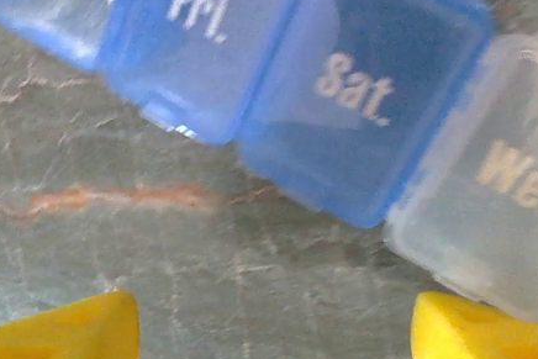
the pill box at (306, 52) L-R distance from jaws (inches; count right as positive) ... +0.2
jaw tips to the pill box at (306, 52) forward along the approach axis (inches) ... 0.2
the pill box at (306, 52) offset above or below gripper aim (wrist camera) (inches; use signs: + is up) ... +2.0
